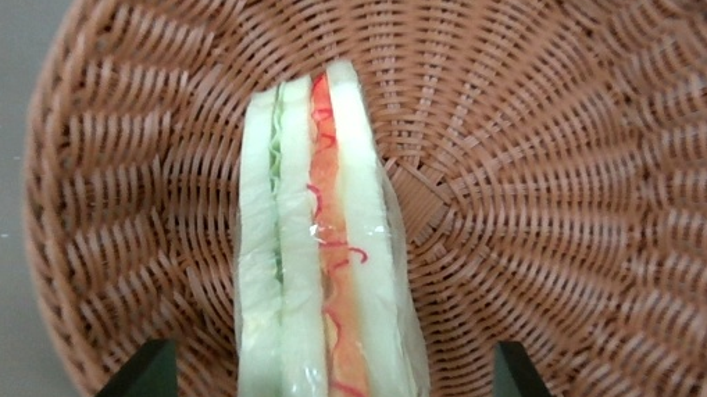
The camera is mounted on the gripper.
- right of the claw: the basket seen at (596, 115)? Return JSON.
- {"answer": true}
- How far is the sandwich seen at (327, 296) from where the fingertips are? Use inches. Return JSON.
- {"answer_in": 0.8}
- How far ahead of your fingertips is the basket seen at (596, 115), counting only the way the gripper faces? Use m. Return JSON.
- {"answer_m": 0.083}
